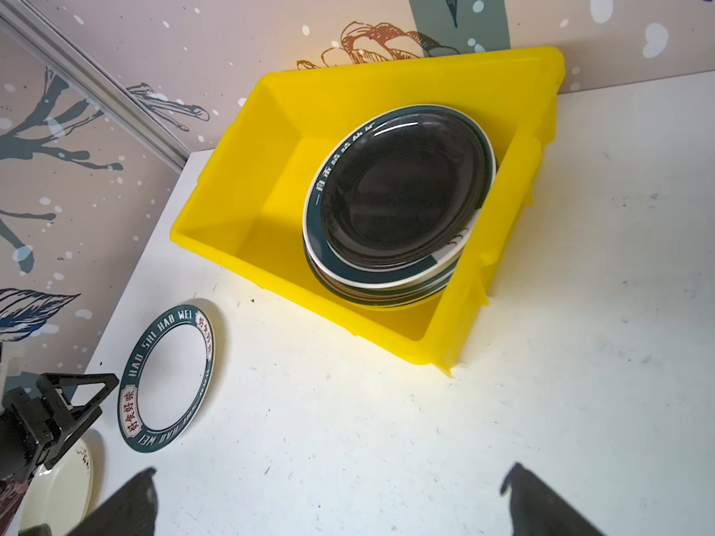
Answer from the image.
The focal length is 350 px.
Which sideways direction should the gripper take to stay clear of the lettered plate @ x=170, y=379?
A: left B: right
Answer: B
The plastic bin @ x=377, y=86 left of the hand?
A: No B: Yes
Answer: A
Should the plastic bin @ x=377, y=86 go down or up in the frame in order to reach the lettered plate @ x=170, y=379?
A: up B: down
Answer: B
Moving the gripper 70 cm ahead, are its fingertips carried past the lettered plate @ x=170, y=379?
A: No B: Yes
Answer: B
